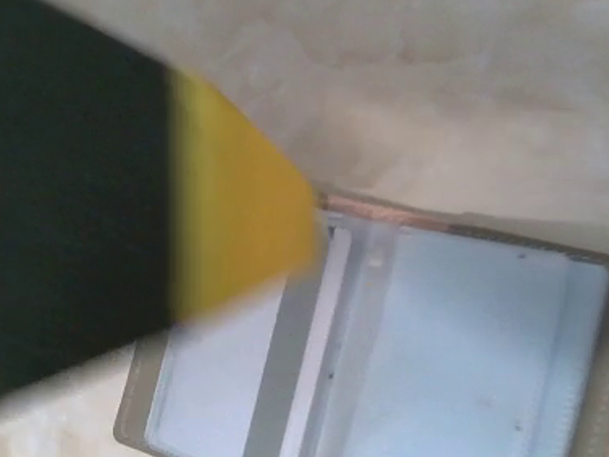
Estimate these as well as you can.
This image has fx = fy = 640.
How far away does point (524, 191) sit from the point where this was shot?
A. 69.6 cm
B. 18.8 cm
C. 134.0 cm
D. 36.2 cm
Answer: B
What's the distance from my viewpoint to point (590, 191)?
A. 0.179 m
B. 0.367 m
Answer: A
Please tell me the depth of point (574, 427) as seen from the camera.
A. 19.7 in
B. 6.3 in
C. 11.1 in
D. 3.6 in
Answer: B
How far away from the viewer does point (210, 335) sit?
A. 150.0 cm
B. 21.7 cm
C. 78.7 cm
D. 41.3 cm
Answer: B
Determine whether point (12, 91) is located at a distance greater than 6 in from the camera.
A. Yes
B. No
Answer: B
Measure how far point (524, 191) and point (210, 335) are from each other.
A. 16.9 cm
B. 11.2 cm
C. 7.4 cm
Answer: B
